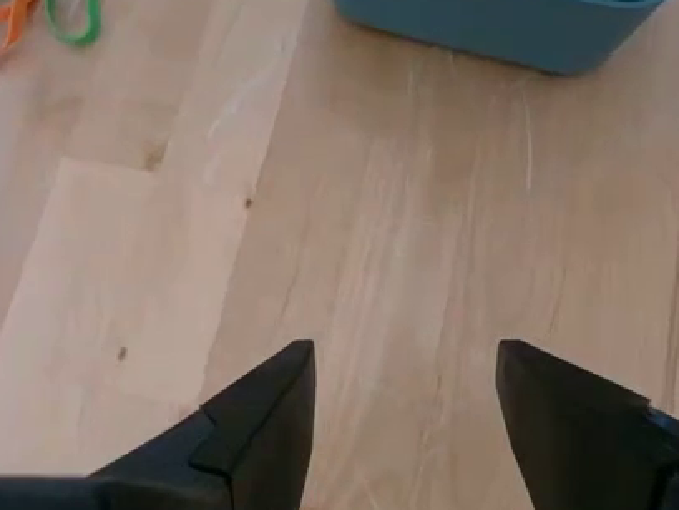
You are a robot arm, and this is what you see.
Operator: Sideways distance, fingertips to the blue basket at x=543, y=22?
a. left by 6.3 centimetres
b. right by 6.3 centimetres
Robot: b
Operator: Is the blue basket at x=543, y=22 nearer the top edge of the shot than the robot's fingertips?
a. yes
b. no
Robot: a
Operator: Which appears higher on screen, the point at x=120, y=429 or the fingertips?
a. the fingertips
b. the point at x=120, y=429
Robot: a
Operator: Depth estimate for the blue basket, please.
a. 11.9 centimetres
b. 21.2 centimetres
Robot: b
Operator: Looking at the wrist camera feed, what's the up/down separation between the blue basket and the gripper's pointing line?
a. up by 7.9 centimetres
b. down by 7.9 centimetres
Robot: a
